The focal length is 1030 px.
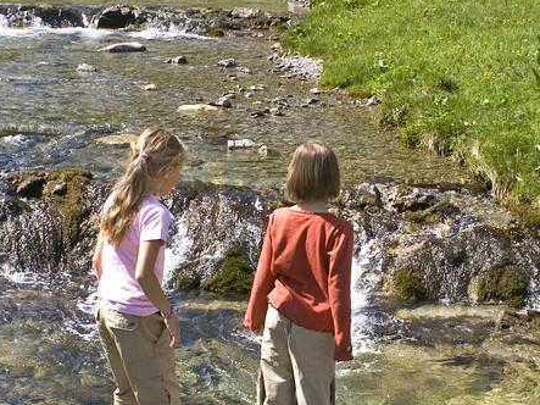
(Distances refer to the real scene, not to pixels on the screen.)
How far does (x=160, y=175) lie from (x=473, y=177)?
11.0 meters

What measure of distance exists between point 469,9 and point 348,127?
859 cm

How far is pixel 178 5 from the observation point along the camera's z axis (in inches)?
1487

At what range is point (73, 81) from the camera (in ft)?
84.1

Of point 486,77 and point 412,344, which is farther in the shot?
point 486,77

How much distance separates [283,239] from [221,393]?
423 centimetres

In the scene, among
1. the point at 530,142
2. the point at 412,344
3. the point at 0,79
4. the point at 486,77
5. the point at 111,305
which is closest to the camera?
the point at 111,305

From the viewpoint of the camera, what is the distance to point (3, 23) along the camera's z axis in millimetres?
34637

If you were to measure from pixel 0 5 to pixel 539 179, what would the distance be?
2422 centimetres

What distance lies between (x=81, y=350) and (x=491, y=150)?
26.8 feet

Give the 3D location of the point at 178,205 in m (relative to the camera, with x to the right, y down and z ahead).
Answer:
(-1.48, 0.05, 16.73)

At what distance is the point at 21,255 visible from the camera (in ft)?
52.7

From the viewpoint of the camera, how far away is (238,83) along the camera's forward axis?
25.4 metres

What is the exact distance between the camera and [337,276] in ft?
25.5

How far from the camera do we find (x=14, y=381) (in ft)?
38.7

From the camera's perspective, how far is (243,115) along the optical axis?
22055 millimetres

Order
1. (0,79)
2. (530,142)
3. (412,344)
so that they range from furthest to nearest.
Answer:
(0,79) → (530,142) → (412,344)

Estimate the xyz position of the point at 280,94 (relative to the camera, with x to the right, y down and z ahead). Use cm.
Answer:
(26, -253, 2419)

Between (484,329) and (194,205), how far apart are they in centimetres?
527

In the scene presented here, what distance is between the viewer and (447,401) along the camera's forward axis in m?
11.6

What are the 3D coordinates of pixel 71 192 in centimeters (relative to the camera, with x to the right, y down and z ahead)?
(-325, -17, 1693)

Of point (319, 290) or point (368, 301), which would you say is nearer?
point (319, 290)

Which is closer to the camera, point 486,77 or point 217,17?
point 486,77
